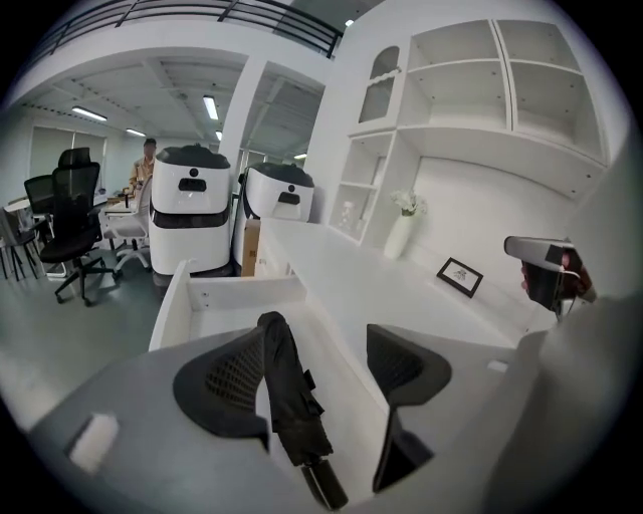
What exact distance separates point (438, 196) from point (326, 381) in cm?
77.3

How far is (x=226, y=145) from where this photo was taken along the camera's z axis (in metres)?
1.178

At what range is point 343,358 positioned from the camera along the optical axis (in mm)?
267

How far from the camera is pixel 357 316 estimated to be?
0.232m

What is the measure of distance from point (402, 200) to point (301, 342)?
515 mm

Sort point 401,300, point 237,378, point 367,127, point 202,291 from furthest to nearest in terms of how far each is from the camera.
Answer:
point 367,127 > point 401,300 > point 202,291 > point 237,378

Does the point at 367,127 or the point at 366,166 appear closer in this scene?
the point at 367,127

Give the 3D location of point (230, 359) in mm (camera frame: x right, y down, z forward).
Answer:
(-37, 45, 51)

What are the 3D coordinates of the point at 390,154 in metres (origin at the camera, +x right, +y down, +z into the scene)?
(0.274, -0.382, 0.481)

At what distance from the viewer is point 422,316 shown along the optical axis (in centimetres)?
26.6

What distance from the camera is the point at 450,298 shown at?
0.349 metres

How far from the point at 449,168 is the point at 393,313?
26.86 inches

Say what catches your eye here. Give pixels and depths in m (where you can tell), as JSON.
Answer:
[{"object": "open white drawer", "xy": [169, 306]}, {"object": "white counter", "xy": [342, 276], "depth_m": 0.345}, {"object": "folded black umbrella", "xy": [286, 393]}]

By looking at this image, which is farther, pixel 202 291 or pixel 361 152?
pixel 361 152

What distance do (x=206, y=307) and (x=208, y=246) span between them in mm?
831

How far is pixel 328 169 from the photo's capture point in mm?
1232

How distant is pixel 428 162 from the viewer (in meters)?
0.555

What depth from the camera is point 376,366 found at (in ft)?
0.244
